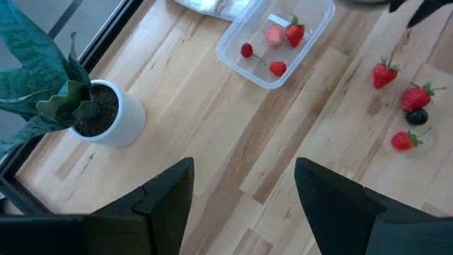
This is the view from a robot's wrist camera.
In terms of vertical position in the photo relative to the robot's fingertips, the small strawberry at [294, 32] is further up.
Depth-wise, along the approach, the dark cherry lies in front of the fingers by 22 cm.
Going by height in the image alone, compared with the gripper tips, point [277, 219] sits lower.
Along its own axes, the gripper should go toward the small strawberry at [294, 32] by 10 cm right and 8 cm up.
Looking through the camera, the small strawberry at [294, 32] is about 37 cm away.
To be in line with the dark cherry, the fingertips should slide 26 cm right.
